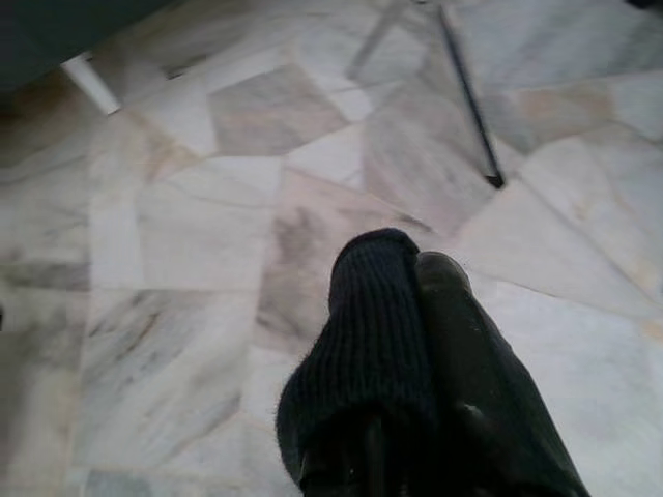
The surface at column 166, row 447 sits 678 millimeters from the camera.
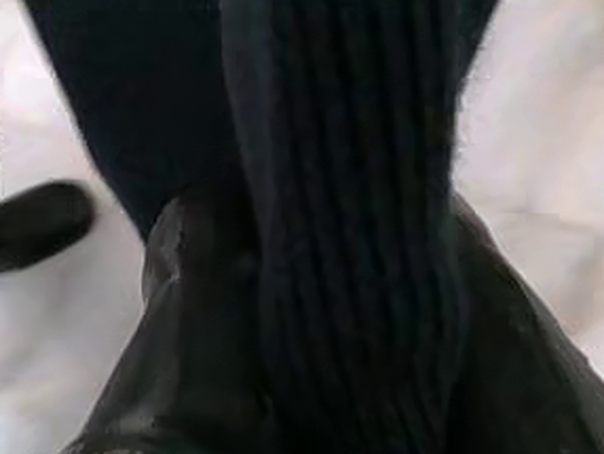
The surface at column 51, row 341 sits 776 millimeters from the camera.
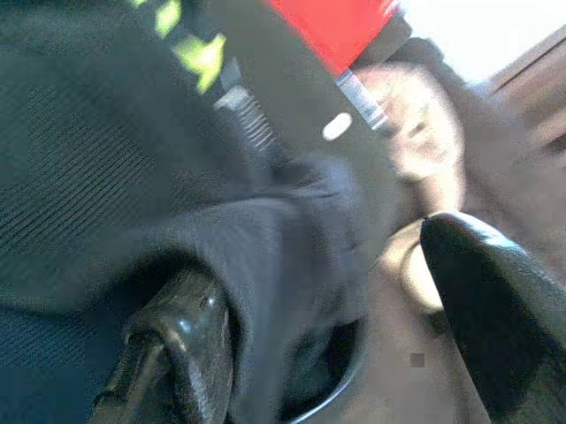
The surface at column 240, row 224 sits 83 millimeters from the camera.
